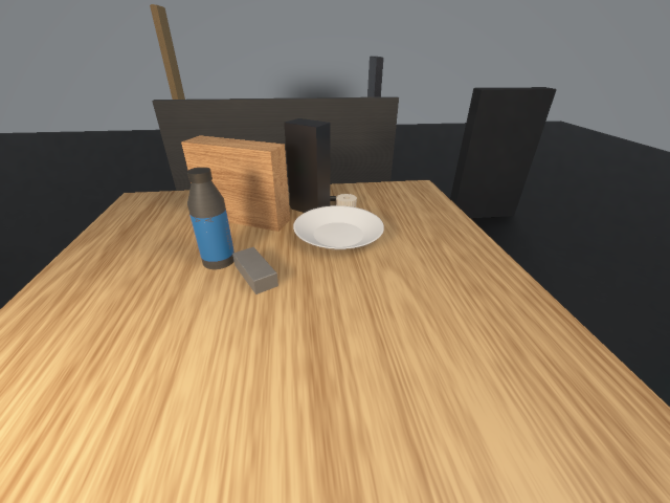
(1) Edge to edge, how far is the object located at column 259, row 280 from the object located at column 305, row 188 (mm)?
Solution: ~178 millimeters
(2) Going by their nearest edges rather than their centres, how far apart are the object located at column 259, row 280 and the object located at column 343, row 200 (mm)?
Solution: ~230 millimeters
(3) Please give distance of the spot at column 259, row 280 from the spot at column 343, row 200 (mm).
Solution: ~296 millimeters
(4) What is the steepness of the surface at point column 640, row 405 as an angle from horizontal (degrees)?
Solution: ~0 degrees
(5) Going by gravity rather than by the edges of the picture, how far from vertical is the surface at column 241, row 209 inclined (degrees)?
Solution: ~0 degrees
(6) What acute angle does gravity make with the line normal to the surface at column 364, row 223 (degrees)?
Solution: ~29 degrees
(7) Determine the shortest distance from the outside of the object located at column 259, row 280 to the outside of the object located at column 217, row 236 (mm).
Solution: ~8 millimeters
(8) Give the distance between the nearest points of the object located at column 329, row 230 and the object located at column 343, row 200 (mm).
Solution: ~25 millimeters
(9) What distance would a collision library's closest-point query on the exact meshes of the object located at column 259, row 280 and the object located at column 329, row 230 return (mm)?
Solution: ~74 millimeters
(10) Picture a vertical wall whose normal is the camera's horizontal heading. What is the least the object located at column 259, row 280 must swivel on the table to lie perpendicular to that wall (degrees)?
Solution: ~34 degrees
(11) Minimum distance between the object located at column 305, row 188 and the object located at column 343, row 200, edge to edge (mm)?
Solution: ~14 millimeters
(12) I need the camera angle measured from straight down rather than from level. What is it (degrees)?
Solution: ~57 degrees
